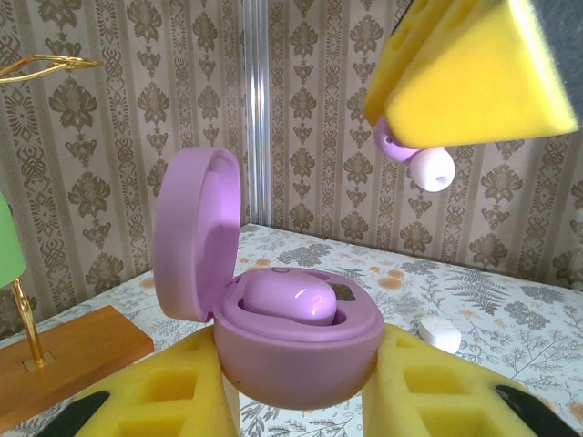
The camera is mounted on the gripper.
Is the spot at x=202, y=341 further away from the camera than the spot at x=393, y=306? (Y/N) N
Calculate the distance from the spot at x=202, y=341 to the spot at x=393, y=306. around 509 mm
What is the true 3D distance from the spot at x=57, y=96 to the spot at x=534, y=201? around 792 mm
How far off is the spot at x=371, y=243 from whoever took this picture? around 823 mm
